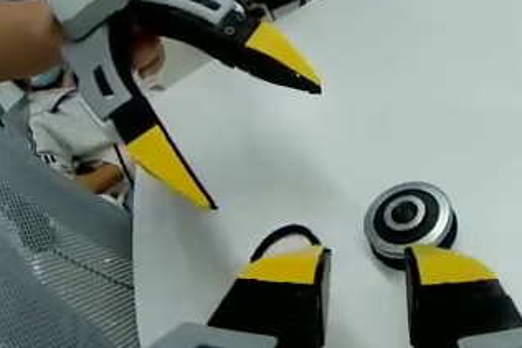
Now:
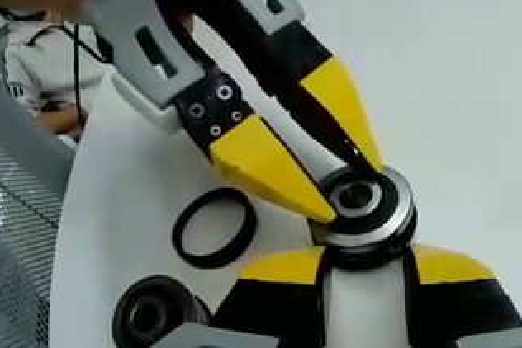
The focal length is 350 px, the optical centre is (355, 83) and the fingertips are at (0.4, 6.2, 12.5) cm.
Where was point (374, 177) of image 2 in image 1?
[417, 193]
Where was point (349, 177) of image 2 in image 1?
[397, 196]
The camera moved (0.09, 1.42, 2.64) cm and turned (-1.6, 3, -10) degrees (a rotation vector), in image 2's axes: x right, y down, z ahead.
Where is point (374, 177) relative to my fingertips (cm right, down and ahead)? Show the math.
In image 1: (417, 193)
Lens distortion: too large to triangulate
Estimated depth ~ 13.2 cm
Right of the camera = (x - centre x) * depth / focal length = (374 - 355) * 13.2 / 350 = 0.7 cm
Down from the camera = (y - centre y) * depth / focal length = (177 - 83) * 13.2 / 350 = 3.5 cm
From the fingertips = (right, down, depth) - fingertips = (0.7, 3.5, 13.2) - (0.4, 6.2, 12.5) = (0.3, -2.7, 0.7) cm
Would closing now pinch that exact spot? no
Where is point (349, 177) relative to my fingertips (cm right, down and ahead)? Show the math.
In image 1: (397, 196)
Lens distortion: too large to triangulate
Estimated depth ~ 13.6 cm
Right of the camera = (x - centre x) * depth / focal length = (349 - 355) * 13.6 / 350 = -0.2 cm
Down from the camera = (y - centre y) * depth / focal length = (177 - 83) * 13.6 / 350 = 3.7 cm
From the fingertips = (right, down, depth) - fingertips = (-0.2, 3.7, 13.6) - (0.4, 6.2, 12.5) = (-0.6, -2.5, 1.1) cm
Would closing now pinch that exact spot? no
